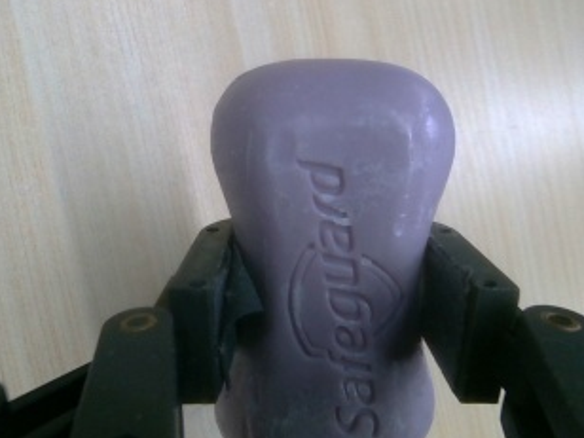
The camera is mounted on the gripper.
Is the purple soap bar at column 332, row 251 more in the foreground than pixel column 442, row 84? True or false?
Answer: true
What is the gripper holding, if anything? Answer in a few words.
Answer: A purple Safeguard soap bar
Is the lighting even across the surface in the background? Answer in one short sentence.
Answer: No, there is a bright patch of glare on the right side.
If you measured straight from the purple soap bar at column 332, row 251 to pixel column 433, row 241 with a ruler, what would you get in centimetres? A rough figure will do. Digits only.
Answer: 2
Could you tell me how far apart pixel column 63, row 190 and pixel column 567, row 296 really are in centimetres? A rough figure will do. Digits only.
Answer: 34
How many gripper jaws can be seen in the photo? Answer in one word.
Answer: Two
